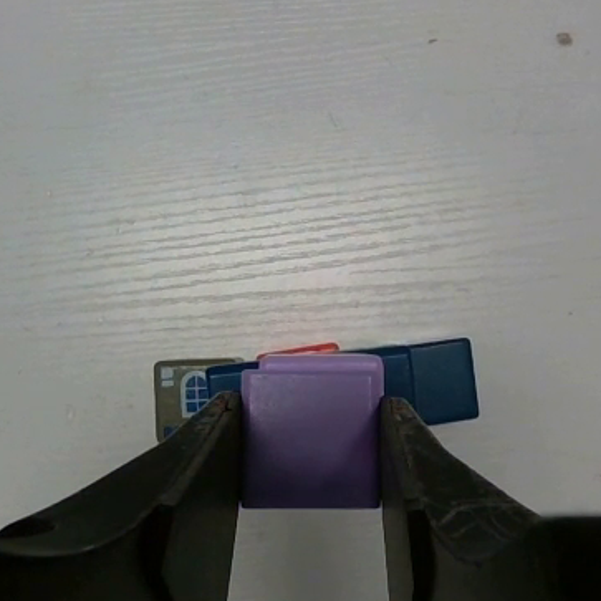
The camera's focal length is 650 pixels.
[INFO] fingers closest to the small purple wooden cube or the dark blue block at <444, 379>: The small purple wooden cube.
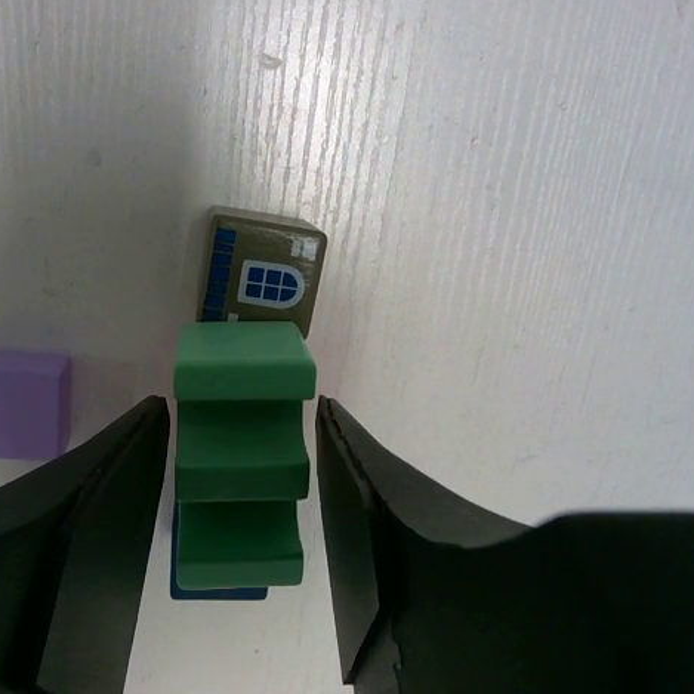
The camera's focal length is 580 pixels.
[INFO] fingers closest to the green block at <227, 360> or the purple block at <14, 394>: The green block.
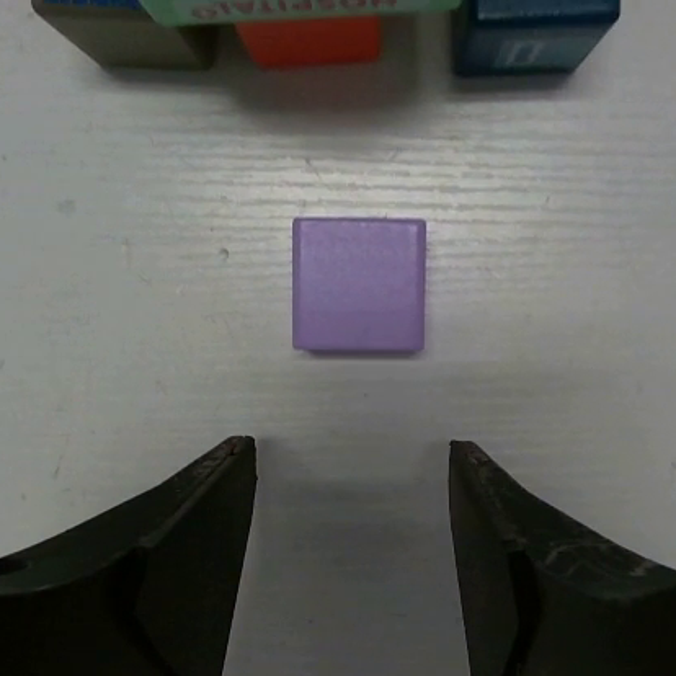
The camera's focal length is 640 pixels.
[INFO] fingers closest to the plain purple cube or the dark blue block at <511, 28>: The plain purple cube.
